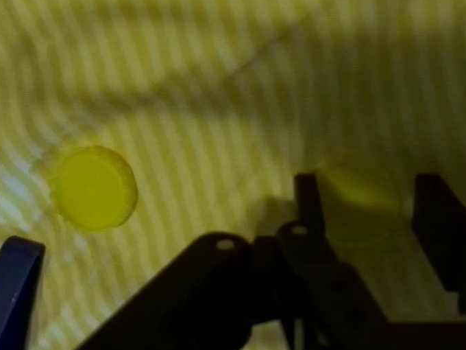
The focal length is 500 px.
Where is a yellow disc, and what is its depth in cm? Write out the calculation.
Pixel: (94, 193)
Edge pixels: (82, 148), (103, 229)
Apparent size = √((103 − 82)² + (229 − 148)²) = 84 px
Actual size ≈ 3.1 cm
Depth = focal length × actual size ÷ apparent size = 500 × 3.1 ÷ 84 = 18.5 cm
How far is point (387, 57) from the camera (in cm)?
15.8
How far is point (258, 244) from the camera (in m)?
0.13
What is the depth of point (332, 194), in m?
0.17
